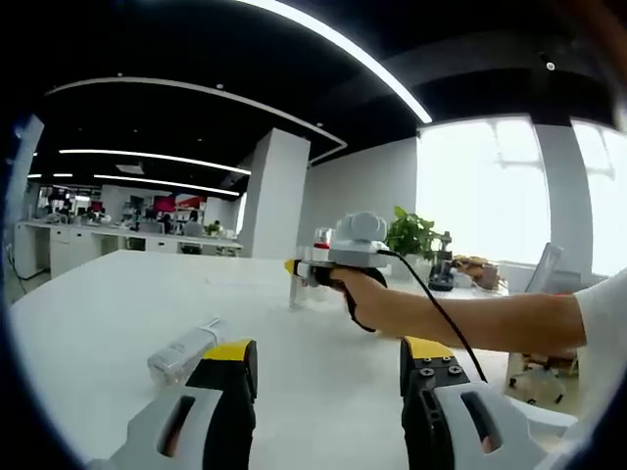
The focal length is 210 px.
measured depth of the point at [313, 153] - 375 centimetres
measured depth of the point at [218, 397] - 5 centimetres
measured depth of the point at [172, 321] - 22 centimetres
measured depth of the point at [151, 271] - 44 centimetres
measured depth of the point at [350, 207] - 325 centimetres
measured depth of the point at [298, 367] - 19 centimetres
